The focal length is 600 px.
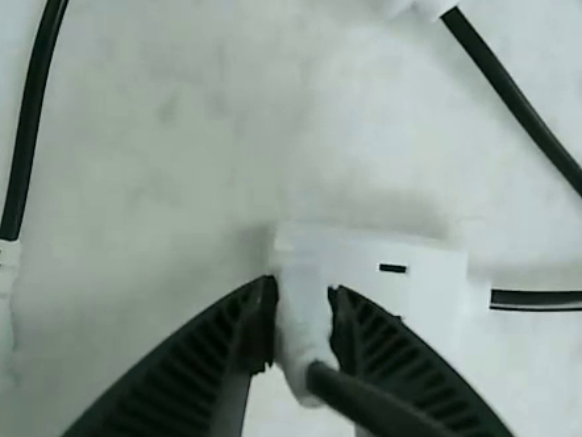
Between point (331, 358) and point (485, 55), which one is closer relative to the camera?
point (331, 358)

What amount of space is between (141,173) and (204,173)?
18 millimetres

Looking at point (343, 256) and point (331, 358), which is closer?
point (331, 358)

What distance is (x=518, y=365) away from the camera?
161mm

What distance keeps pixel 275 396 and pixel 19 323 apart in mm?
74

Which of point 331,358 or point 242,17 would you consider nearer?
point 331,358

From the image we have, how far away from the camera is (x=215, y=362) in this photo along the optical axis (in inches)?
4.16

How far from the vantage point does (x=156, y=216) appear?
0.550ft

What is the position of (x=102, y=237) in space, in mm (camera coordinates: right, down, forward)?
(-53, 5, 169)

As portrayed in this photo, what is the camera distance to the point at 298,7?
16.7 cm

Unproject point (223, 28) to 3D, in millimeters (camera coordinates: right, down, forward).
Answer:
(-19, -53, 168)

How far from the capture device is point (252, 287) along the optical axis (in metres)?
0.132

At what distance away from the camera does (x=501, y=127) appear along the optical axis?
16.2 centimetres

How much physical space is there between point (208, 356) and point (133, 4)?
10.9 centimetres

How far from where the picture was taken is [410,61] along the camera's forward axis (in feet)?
0.538

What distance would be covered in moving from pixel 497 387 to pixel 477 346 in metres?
0.012

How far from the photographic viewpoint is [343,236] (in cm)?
15.3
